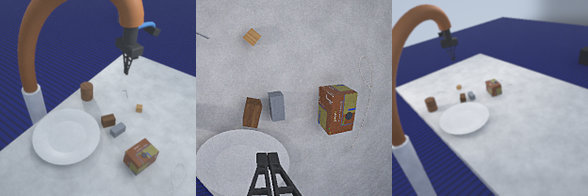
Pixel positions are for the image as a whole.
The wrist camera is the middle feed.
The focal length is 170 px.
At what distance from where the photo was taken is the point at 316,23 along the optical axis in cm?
36.3

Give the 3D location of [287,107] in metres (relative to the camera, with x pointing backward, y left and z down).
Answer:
(-0.411, 0.015, 0.024)

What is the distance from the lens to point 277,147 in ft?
1.39

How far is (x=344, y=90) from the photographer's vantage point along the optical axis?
38.9 centimetres

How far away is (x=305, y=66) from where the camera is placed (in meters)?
0.39

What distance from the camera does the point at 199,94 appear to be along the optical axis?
13.24 inches

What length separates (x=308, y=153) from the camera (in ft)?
1.58

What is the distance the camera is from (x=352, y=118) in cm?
39.2

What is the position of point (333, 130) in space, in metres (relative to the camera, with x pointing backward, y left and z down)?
(-0.386, -0.094, 0.074)

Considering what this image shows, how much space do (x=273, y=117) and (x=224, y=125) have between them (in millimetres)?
124

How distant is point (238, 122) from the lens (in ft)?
1.27
